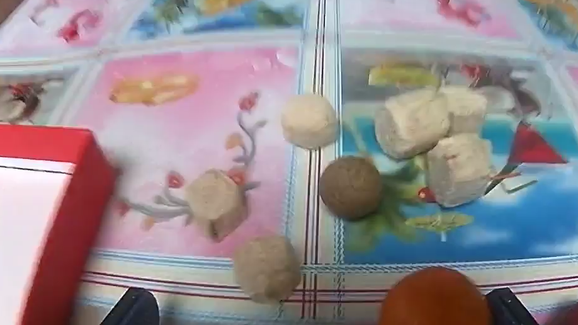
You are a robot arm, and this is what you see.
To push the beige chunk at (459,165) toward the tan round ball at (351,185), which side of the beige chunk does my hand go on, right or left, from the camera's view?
right
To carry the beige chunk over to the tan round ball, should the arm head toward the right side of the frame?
no
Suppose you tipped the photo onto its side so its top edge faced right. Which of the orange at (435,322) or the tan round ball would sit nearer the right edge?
the tan round ball
